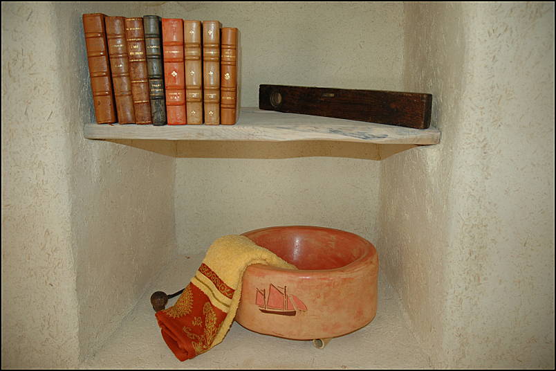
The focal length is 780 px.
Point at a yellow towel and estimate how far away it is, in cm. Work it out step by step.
Pixel: (211, 297)
Edges: (173, 351), (252, 241)
Size in the image = √((252 − 173)² + (351 − 241)²) = 135 px
Actual size ≈ 23.4 cm
Depth = focal length × actual size / size in the image = 780 × 23.4 / 135 = 135.2 cm
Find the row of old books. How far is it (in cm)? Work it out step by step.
Pixel: (161, 70)
Edges: (88, 59), (237, 84)
Size in the image = √((237 − 88)² + (84 − 59)²) = 151 px
Actual size ≈ 24.8 cm
Depth = focal length × actual size / size in the image = 780 × 24.8 / 151 = 128.1 cm
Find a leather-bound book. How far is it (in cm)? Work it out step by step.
Pixel: (99, 67)
Edges: (92, 13), (106, 122)
Size in the image = √((106 − 92)² + (122 − 13)²) = 110 px
Actual size ≈ 18.0 cm
Depth = focal length × actual size / size in the image = 780 × 18.0 / 110 = 127.6 cm
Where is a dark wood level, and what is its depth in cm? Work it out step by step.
Pixel: (350, 104)
Edges: (258, 95), (430, 111)
Size in the image = √((430 − 258)² + (111 − 95)²) = 173 px
Actual size ≈ 30.4 cm
Depth = focal length × actual size / size in the image = 780 × 30.4 / 173 = 137.1 cm
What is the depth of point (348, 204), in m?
1.75
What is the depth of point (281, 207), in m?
1.76
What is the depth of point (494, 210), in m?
1.20
